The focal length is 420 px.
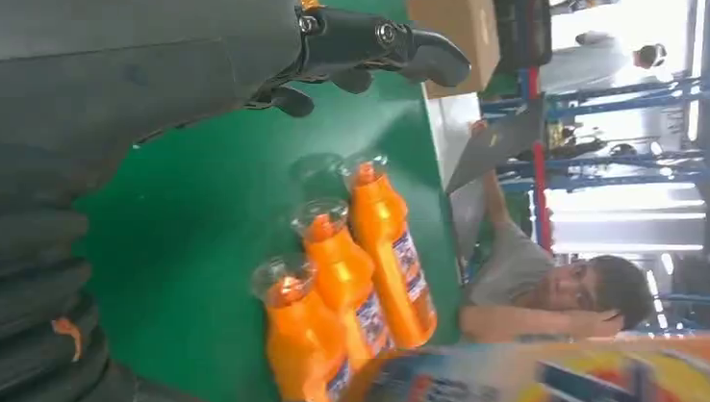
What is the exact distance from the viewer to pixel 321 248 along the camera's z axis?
18.08 inches

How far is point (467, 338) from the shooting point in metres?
1.027

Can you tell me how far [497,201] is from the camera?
1.432 m

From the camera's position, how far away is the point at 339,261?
1.513ft

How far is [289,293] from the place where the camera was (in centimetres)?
39.5

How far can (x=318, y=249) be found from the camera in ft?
1.508
